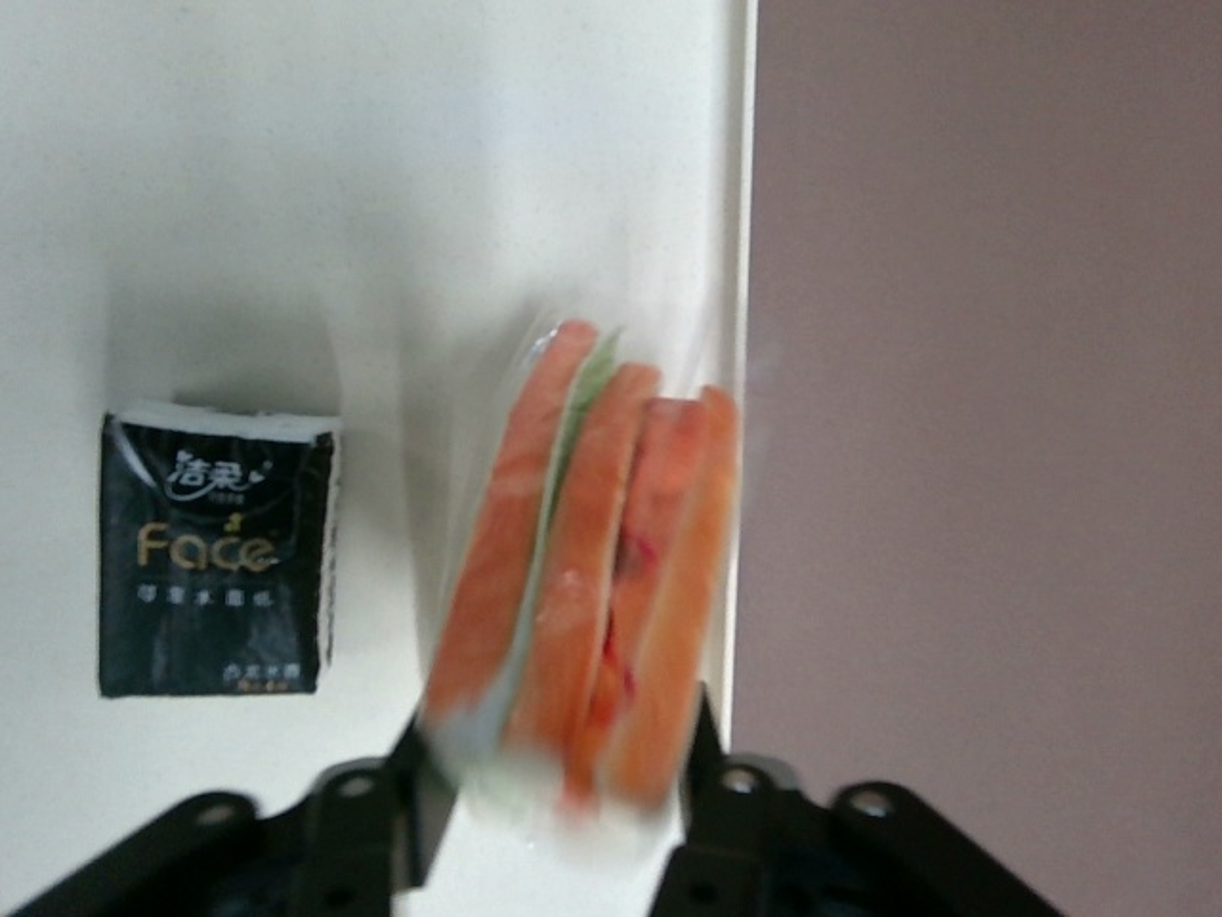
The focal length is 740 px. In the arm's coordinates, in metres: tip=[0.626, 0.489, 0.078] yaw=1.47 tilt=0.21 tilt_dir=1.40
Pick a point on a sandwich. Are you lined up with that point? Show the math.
Sandwich: at (583, 574)
Spot straight below the gripper: (573, 712)
Error right in the picture: about -0.001 m
Error up in the picture: about 0.037 m
Picture right, in the arm's axes = (cos(yaw), sin(yaw)) = (cos(1.47), sin(1.47)) = (0.101, 0.995)
Picture up, in the arm's axes = (-sin(yaw), cos(yaw)) = (-0.995, 0.101)
Move = error right * picture right + error up * picture up = -0.001 * (0.101, 0.995) + 0.037 * (-0.995, 0.101) = (-0.037, 0.003) m
Target = tip + move = (0.626, 0.489) + (-0.037, 0.003) = (0.589, 0.492) m
Distance to move = sqrt((-0.037)^2 + 0.003^2) = 0.037 m
Lined up (within 0.02 m)? 0.037 >= 0.02, so no
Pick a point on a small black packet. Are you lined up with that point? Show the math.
Small black packet: at (214, 554)
Spot straight below the gripper: (573, 712)
Error right in the picture: about -0.084 m
Error up in the picture: about 0.027 m
Picture right, in the arm's axes = (cos(yaw), sin(yaw)) = (cos(1.47), sin(1.47)) = (0.101, 0.995)
Picture up, in the arm's axes = (-sin(yaw), cos(yaw)) = (-0.995, 0.101)
Move = error right * picture right + error up * picture up = -0.084 * (0.101, 0.995) + 0.027 * (-0.995, 0.101) = (-0.035, -0.081) m
Target = tip + move = (0.626, 0.489) + (-0.035, -0.081) = (0.591, 0.408) m
Distance to move = sqrt((-0.035)^2 + (-0.081)^2) = 0.088 m
Lined up (within 0.02 m)? 0.088 >= 0.02, so no
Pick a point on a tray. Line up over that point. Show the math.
Tray: at (287, 190)
Spot straight below the gripper: (573, 712)
Error right in the picture: about -0.066 m
Error up in the picture: about 0.121 m
Picture right, in the arm's axes = (cos(yaw), sin(yaw)) = (cos(1.47), sin(1.47)) = (0.101, 0.995)
Picture up, in the arm's axes = (-sin(yaw), cos(yaw)) = (-0.995, 0.101)
Move = error right * picture right + error up * picture up = -0.066 * (0.101, 0.995) + 0.121 * (-0.995, 0.101) = (-0.127, -0.053) m
Target = tip + move = (0.626, 0.489) + (-0.127, -0.053) = (0.499, 0.436) m
Distance to move = sqrt((-0.127)^2 + (-0.053)^2) = 0.138 m
Lined up already (within 0.02 m)? 0.138 >= 0.02, so no
